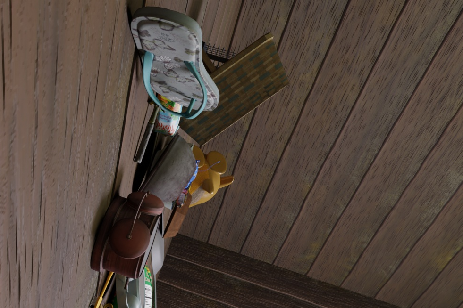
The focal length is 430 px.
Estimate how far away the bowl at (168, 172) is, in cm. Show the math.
Endpoints: (190, 145), (157, 196)
True size ≈ 13.5 cm
Size in pixels = √((190 - 157)² + (196 - 145)²) = 61 px
Depth = focal length × true size / size in pixels = 430 × 13.5 / 61 = 95.2 cm
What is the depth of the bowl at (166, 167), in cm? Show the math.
Endpoints: (190, 144), (157, 197)
True size ≈ 11.6 cm
Size in pixels = √((190 - 157)² + (197 - 144)²) = 62 px
Depth = focal length × true size / size in pixels = 430 × 11.6 / 62 = 80.5 cm
